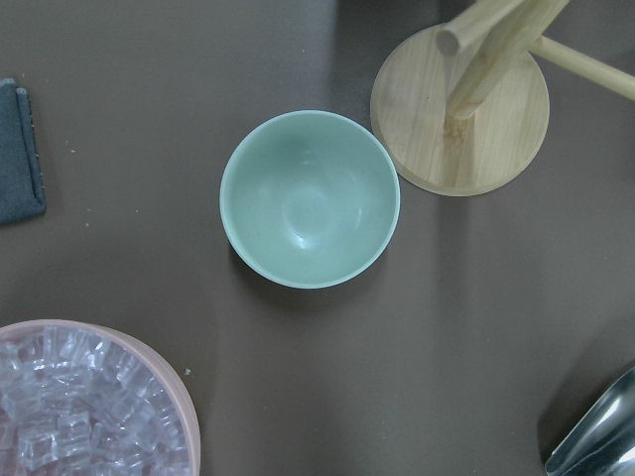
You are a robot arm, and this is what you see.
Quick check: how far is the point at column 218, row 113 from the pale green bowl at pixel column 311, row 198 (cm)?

11.5

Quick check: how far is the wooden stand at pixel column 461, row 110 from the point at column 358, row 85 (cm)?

9.3

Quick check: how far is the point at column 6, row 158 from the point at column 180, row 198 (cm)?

15.7

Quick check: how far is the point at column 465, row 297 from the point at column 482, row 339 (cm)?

3.8

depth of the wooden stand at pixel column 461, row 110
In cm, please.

36.8

